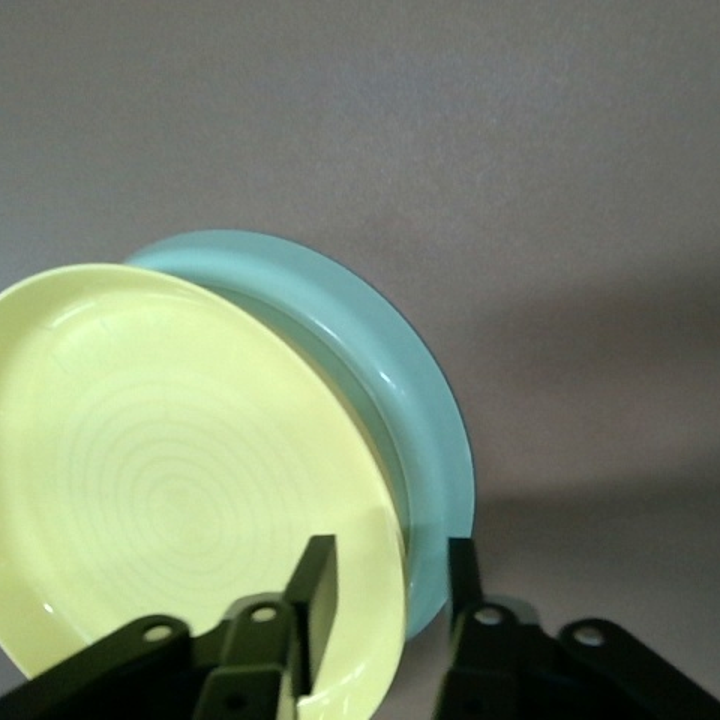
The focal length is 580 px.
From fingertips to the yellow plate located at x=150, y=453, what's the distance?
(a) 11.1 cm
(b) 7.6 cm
a
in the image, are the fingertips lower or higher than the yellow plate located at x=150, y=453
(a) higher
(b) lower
b
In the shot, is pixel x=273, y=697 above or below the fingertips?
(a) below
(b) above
a
